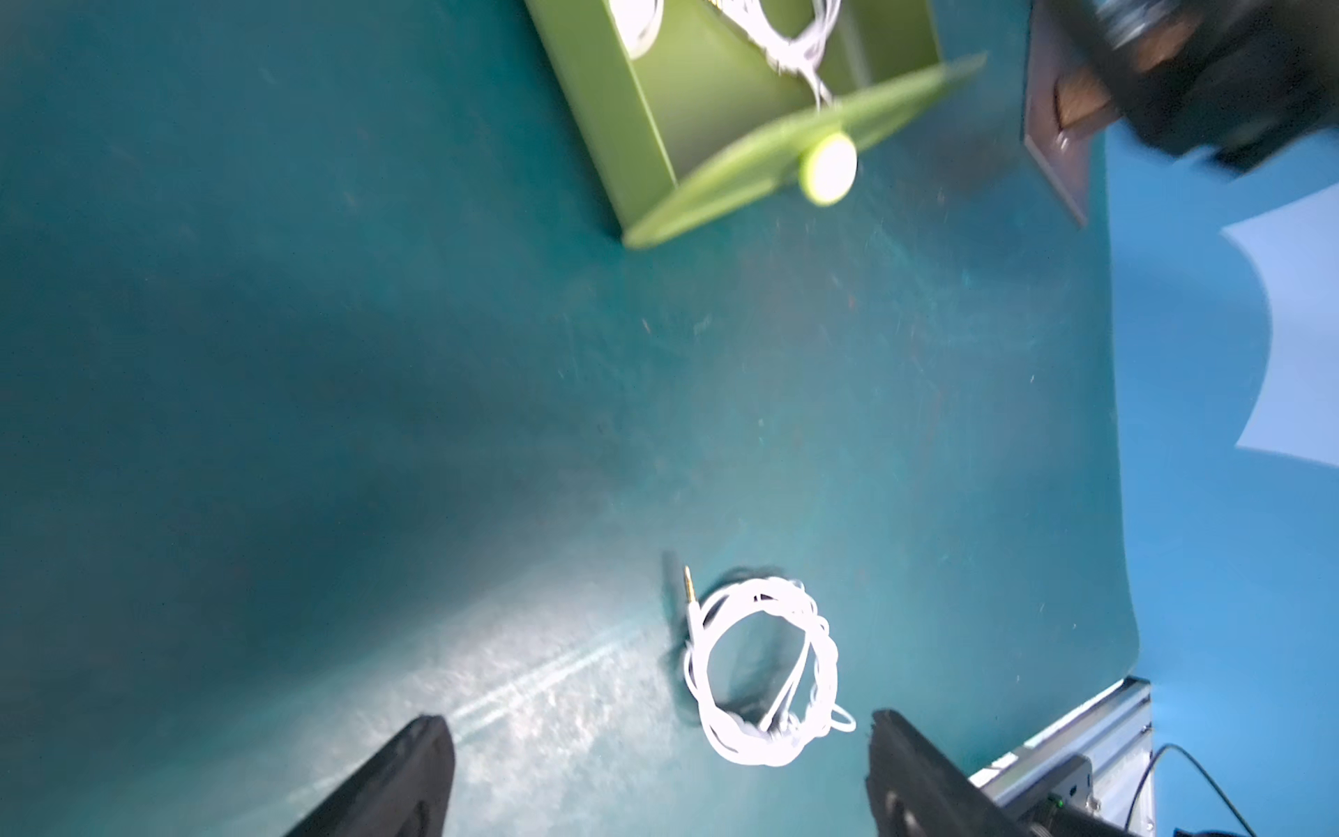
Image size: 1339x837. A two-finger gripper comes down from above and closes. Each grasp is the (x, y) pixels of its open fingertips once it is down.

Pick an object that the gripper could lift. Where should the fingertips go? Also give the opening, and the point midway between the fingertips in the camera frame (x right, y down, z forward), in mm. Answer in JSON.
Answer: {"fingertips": [[752, 565], [771, 773]], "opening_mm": 89, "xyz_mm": [45, 97, 211]}

